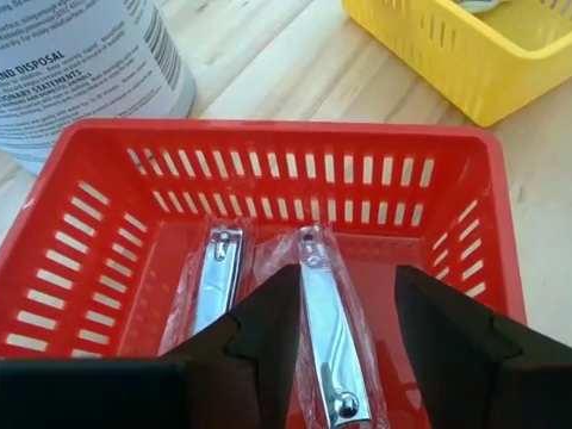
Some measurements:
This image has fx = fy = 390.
Could you work out the distance between the red bin seen at (73, 297) and the spot at (256, 293)?
8.8 cm
Could you work out the distance between the spot at (437, 403) and the spot at (64, 293)?
12.4 cm
Could you work out the distance between the spot at (70, 17) and the spot at (470, 130)?
14.5 cm
Could you work out the distance between the spot at (418, 75) and the spot at (250, 150)?
12.5 cm
Tell me: the spot at (418, 75) or the red bin seen at (73, 297), which is nearer the camera?
The red bin seen at (73, 297)
Could you check if the spot at (256, 293) is closer to the camera than 5.3 cm?
No
Is it the case that the spot at (437, 403) lies farther from the camera than the spot at (70, 17)?
No
Which of the two, the spot at (470, 130) or the spot at (64, 293), is further from the camera?
The spot at (64, 293)
